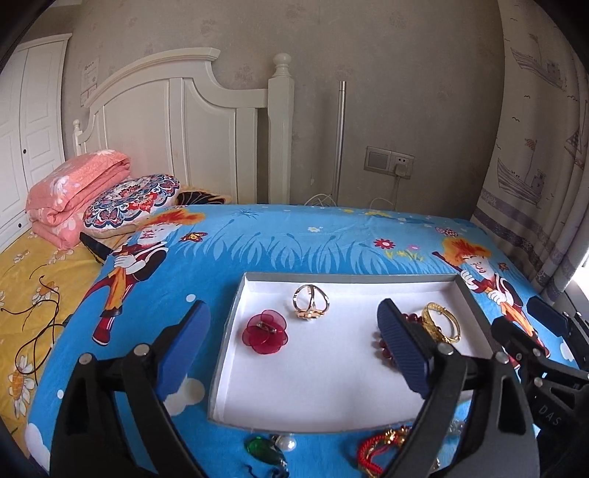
Which sits closer to the camera, the point at (416, 368) or the point at (258, 188), in this frame?
(A) the point at (258, 188) (B) the point at (416, 368)
=> (B)
Let me know the depth of the point at (111, 185).
(A) 77.0cm (B) 274.1cm (C) 145.3cm (D) 517.1cm
=> (A)
Do you think the point at (348, 104) or the point at (154, 368) is closer to the camera?
(A) the point at (154, 368) (B) the point at (348, 104)
=> (A)
What is the depth value of the point at (352, 175)?
(A) 77.2cm (B) 52.0cm (C) 23.6cm (D) 35.1cm
=> (A)
Measure the point at (258, 188) to the point at (416, 368), straight line.
(A) 46.6cm (B) 26.0cm (C) 83.4cm (D) 14.5cm
=> (C)
Report the depth value at the point at (391, 189).
(A) 76.0cm (B) 123.0cm
=> (A)
